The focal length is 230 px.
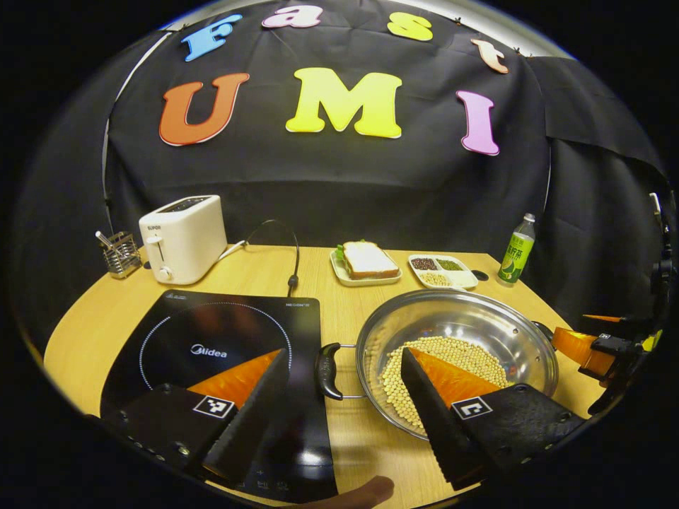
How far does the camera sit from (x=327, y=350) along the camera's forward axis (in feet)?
0.709

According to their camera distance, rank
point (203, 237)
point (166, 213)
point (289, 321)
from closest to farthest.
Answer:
point (289, 321) → point (166, 213) → point (203, 237)

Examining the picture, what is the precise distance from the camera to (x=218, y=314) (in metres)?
0.267

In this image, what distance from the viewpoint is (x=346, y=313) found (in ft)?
1.177

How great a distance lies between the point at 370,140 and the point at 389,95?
20.7cm

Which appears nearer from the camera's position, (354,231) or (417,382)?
(417,382)

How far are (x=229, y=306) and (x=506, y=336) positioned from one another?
407 mm

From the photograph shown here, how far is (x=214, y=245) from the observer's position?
1.573 ft

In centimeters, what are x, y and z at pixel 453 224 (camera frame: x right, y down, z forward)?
(37.6, -11.5, 67.9)

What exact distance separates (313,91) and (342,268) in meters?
0.606

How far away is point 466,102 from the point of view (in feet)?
1.704

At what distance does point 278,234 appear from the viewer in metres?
0.689

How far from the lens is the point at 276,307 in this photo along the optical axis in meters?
0.300

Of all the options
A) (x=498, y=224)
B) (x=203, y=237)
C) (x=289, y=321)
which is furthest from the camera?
(x=498, y=224)

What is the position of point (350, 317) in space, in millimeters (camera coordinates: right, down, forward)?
(17, 115, 348)

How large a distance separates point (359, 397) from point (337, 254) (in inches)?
14.67

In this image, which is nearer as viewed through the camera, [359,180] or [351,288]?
[351,288]

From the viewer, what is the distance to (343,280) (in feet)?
1.423

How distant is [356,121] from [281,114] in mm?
227

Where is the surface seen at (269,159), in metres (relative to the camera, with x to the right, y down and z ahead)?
(-0.211, -0.321, 0.598)

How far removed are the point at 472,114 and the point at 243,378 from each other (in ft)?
3.013

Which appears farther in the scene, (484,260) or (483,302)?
(484,260)

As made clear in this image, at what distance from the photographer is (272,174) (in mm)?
617
